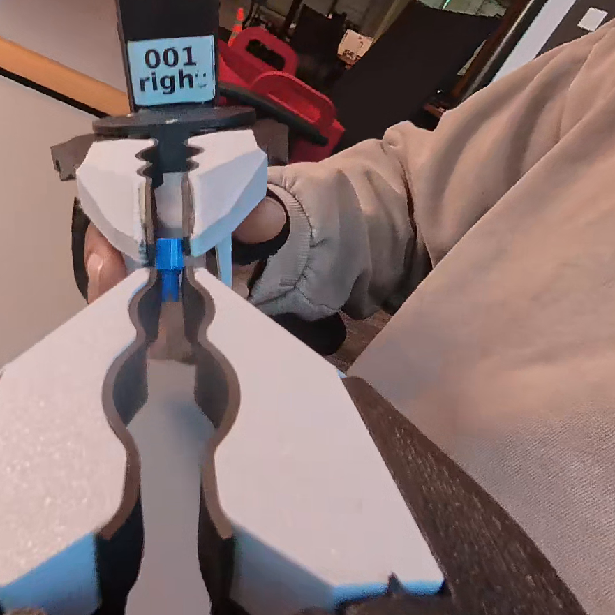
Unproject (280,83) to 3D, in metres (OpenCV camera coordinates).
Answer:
(-0.067, -0.433, 1.114)

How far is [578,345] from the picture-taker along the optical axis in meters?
0.261

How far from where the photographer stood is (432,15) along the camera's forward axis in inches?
53.57

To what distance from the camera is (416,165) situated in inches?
17.27

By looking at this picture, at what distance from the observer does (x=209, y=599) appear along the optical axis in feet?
0.711

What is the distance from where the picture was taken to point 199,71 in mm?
261

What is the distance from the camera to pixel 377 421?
9.2 centimetres

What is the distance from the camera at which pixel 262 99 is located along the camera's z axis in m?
1.021

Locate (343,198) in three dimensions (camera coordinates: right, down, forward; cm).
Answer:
(1.8, -7.3, 39.2)

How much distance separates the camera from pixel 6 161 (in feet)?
1.410

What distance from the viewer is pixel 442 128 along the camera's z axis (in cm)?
43.5

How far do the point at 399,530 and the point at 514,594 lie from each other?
13mm

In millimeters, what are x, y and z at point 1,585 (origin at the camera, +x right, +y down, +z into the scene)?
(-35, 31, 56)
